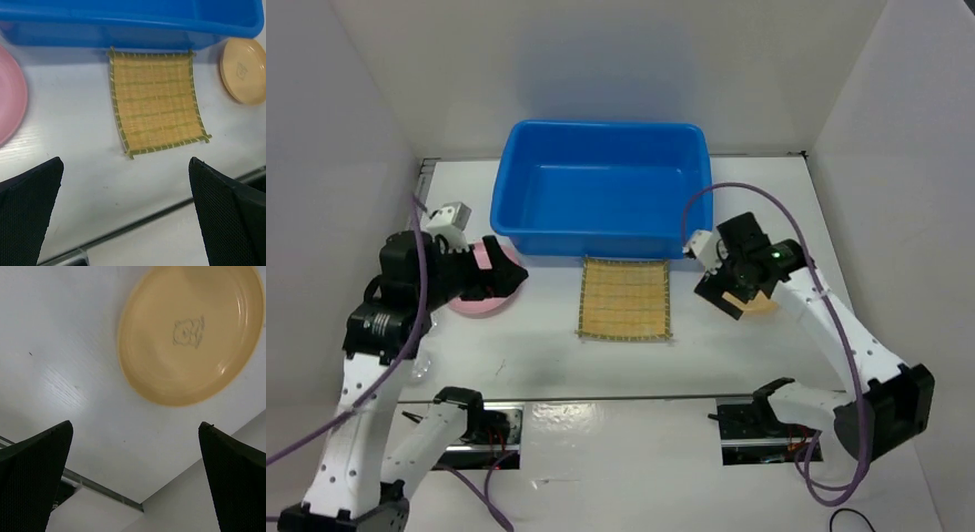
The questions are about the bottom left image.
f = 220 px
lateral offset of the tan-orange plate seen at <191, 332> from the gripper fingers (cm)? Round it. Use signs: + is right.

+7

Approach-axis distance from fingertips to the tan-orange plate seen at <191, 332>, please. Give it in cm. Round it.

17

